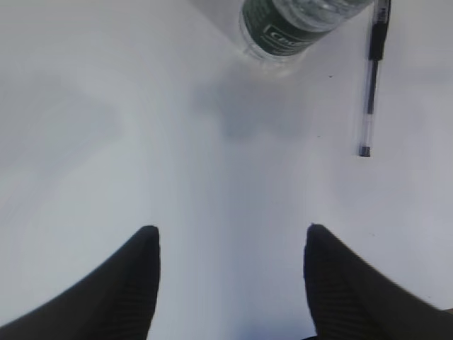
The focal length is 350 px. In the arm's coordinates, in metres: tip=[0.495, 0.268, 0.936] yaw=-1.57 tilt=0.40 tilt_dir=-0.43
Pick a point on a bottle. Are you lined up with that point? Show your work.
Bottle: pixel (279, 28)
Where the gripper would land: (194, 196)
Gap right in the image ≈ 0.044 m
Gap up in the image ≈ 0.112 m
Image right, in the arm's axes = (cos(yaw), sin(yaw)) = (cos(-1.57), sin(-1.57)) = (0.001, -1.000)
Image up, in the arm's axes = (-sin(yaw), cos(yaw)) = (1.000, 0.001)
Move = gap right × image right + gap up × image up = 0.044 × (0.001, -1.000) + 0.112 × (1.000, 0.001) = (0.112, -0.044) m
Goal = tip + move = (0.495, 0.268) + (0.112, -0.044) = (0.607, 0.224) m
Distance to move = √(0.112² + (-0.044)²) = 0.120 m
Lined up (within 0.02 m)? 0.120 ≥ 0.02, so no
